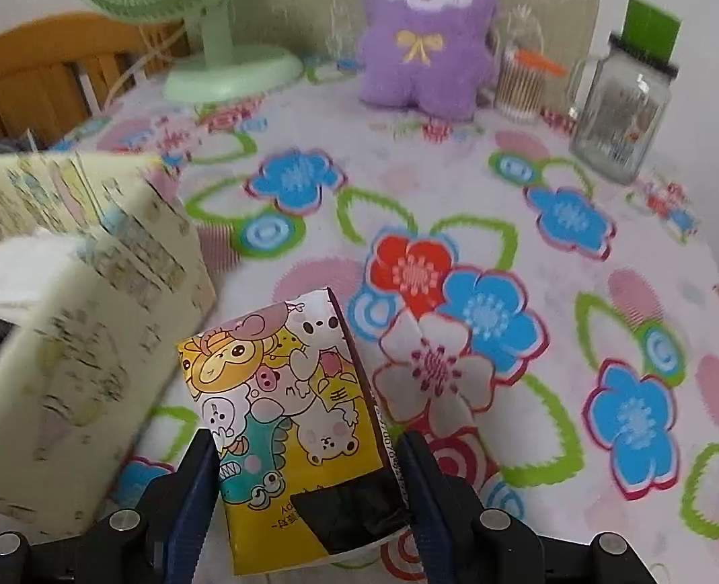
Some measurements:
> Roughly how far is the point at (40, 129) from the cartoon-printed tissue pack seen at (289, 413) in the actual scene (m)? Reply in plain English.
The vector from the point at (40, 129) to the cartoon-printed tissue pack seen at (289, 413) has a length of 1.050 m.
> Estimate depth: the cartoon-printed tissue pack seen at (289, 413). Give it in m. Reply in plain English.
The distance between the camera and the cartoon-printed tissue pack seen at (289, 413) comes out to 0.101 m.
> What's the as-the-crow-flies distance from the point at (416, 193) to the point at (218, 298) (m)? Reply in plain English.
The estimated distance from the point at (218, 298) to the point at (416, 193) is 0.162 m.
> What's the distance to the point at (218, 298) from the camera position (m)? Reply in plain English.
From where the picture was taken, the point at (218, 298) is about 0.229 m away.
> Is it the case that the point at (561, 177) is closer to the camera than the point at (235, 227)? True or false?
False
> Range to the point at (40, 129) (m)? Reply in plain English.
The point at (40, 129) sits 0.719 m from the camera.
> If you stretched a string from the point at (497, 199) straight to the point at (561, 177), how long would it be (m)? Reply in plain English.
Measured in 3D, the distance from the point at (497, 199) to the point at (561, 177) is 0.093 m.
